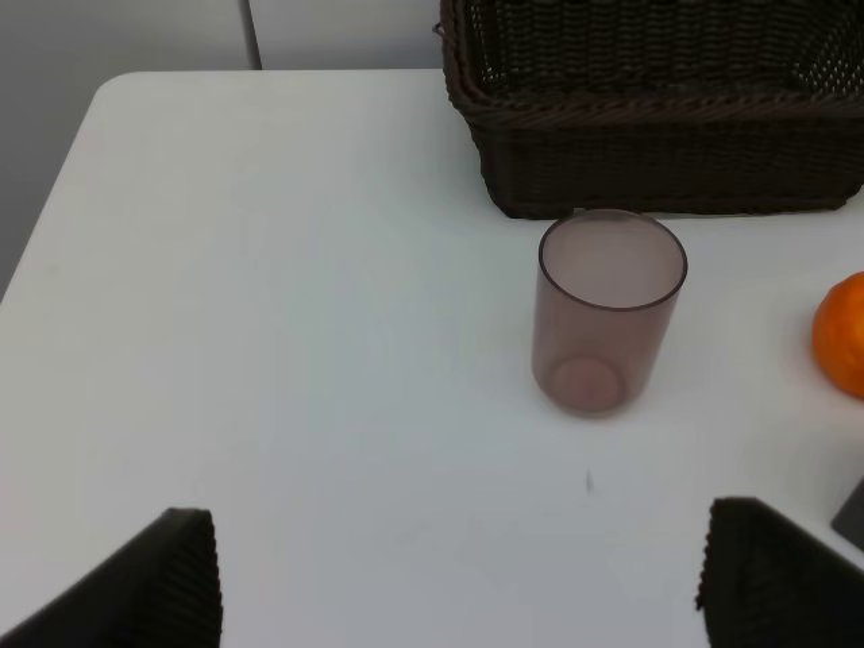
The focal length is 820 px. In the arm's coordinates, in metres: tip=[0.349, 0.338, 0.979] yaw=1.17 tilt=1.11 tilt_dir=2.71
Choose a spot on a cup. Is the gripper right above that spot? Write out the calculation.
Cup: at (604, 312)
Spot straight below the gripper: below the picture
Offset right in the picture ≈ 0.081 m
Offset up in the picture ≈ 0.184 m
Picture right, in the arm's axes = (cos(yaw), sin(yaw)) = (cos(1.17), sin(1.17)) = (0.390, 0.921)
Picture up, in the arm's axes = (-sin(yaw), cos(yaw)) = (-0.921, 0.390)
Move = offset right × picture right + offset up × picture up = 0.081 × (0.390, 0.921) + 0.184 × (-0.921, 0.390) = (-0.138, 0.146) m
New position = tip + move = (0.349, 0.338) + (-0.138, 0.146) = (0.211, 0.484) m
Length of the move = √((-0.138)² + 0.146²) = 0.201 m
Lined up (within 0.02 m)? 0.201 ≥ 0.02, so no
